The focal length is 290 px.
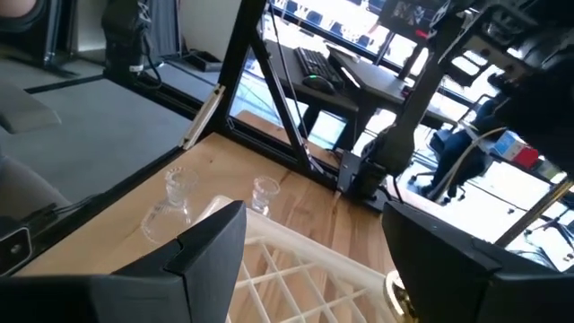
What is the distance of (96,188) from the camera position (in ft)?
4.558

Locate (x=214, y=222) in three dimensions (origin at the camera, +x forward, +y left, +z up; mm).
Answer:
(83, 22, -17)

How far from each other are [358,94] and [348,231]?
67.0cm

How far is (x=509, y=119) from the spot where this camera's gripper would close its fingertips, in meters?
0.183

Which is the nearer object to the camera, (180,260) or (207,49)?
(180,260)

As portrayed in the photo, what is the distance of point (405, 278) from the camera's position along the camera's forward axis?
0.090 meters

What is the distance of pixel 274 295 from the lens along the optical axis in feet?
1.231

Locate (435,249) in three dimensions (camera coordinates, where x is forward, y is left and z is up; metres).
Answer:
(0.074, -0.037, -0.023)

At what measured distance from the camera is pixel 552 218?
3.522 m

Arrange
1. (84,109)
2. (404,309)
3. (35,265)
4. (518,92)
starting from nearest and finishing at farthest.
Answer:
(518,92), (404,309), (35,265), (84,109)

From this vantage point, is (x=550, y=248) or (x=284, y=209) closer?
(x=284, y=209)

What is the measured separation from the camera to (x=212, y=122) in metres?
0.628

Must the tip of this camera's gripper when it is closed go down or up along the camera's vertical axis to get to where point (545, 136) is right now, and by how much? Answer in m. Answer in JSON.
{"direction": "up", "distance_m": 0.034}

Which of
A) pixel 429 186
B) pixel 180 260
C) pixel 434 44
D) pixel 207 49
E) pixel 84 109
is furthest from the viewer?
pixel 207 49

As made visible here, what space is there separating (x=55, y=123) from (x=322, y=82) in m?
0.774

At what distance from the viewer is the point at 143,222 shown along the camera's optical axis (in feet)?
1.263

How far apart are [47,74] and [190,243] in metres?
2.654

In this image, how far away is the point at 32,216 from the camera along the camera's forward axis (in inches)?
11.70

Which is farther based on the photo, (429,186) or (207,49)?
(207,49)

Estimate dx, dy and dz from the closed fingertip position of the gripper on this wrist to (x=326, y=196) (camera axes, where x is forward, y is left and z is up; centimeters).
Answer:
(50.8, -6.0, -5.5)

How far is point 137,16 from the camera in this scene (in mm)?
593

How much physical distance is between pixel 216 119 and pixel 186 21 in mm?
3119

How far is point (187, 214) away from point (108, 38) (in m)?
0.458

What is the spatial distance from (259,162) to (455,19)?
44.6 cm

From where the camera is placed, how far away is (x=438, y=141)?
10.161ft

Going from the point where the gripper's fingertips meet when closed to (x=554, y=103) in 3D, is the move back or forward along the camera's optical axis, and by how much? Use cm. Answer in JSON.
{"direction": "forward", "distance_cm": 7.6}

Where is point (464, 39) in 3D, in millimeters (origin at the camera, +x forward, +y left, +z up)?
(216, -129, 91)
